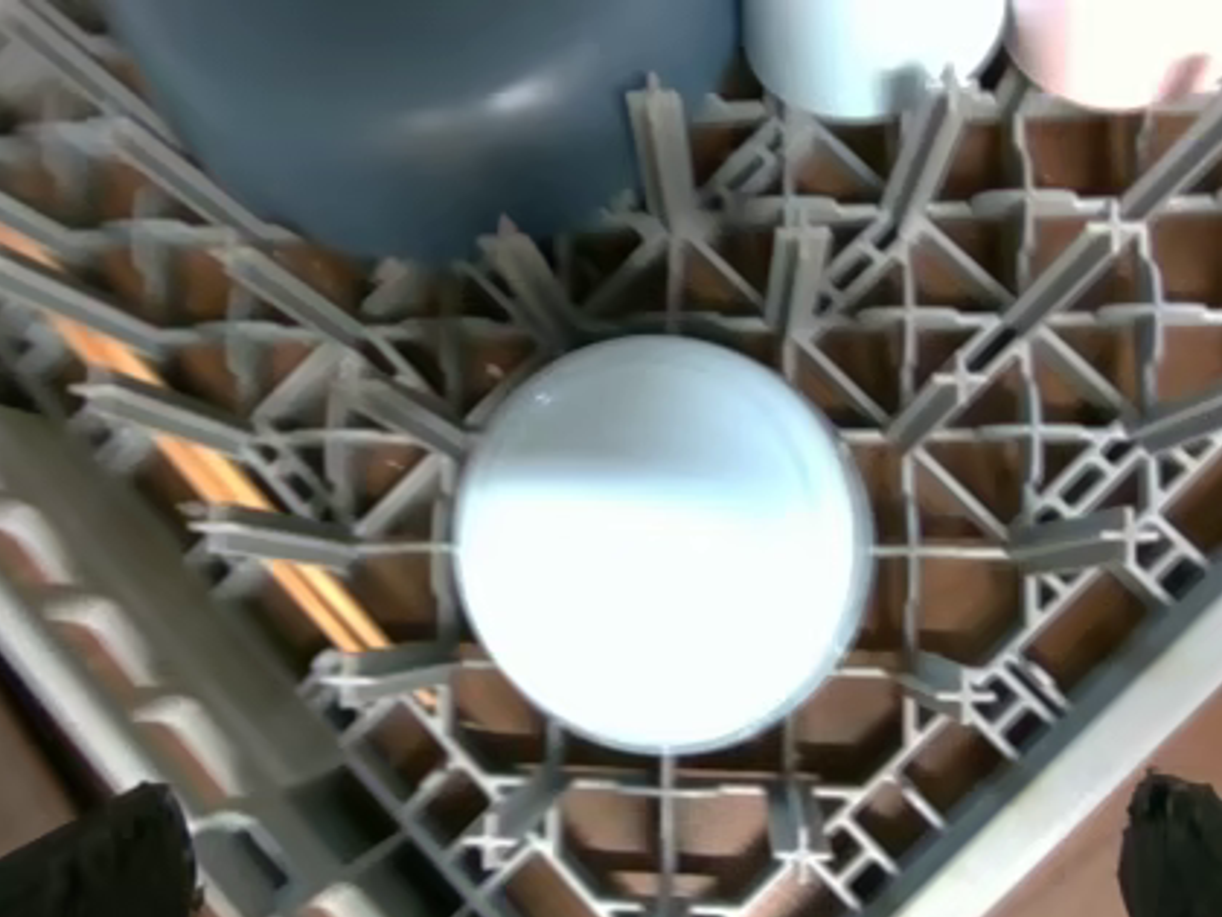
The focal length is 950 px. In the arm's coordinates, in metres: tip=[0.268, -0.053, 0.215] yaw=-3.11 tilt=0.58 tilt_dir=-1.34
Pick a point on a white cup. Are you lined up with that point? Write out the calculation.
White cup: at (661, 525)
Going straight down, the gripper lands at: (712, 737)
Error right in the image ≈ -0.011 m
Error up in the image ≈ 0.051 m
Image right, in the arm's axes = (cos(yaw), sin(yaw)) = (cos(-3.11), sin(-3.11)) = (-1.000, -0.032)
Image up, in the arm's axes = (-sin(yaw), cos(yaw)) = (0.032, -1.000)
Move = error right × image right + error up × image up = -0.011 × (-1.000, -0.032) + 0.051 × (0.032, -1.000) = (0.013, -0.051) m
Target = tip + move = (0.268, -0.053) + (0.013, -0.051) = (0.281, -0.104) m
Distance to move = √(0.013² + (-0.051)²) = 0.053 m
Lined up (within 0.02 m)? 0.053 ≥ 0.02, so no
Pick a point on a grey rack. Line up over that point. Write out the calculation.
Grey rack: at (1153, 353)
Going straight down, the gripper lands at: (712, 737)
Error right in the image ≈ 0.135 m
Error up in the image ≈ 0.113 m
Image right, in the arm's axes = (cos(yaw), sin(yaw)) = (cos(-3.11), sin(-3.11)) = (-1.000, -0.032)
Image up, in the arm's axes = (-sin(yaw), cos(yaw)) = (0.032, -1.000)
Move = error right × image right + error up × image up = 0.135 × (-1.000, -0.032) + 0.113 × (0.032, -1.000) = (-0.131, -0.117) m
Target = tip + move = (0.268, -0.053) + (-0.131, -0.117) = (0.137, -0.170) m
Distance to move = √((-0.131)² + (-0.117)²) = 0.176 m
Lined up before moving (within 0.02 m)? 0.176 ≥ 0.02, so no
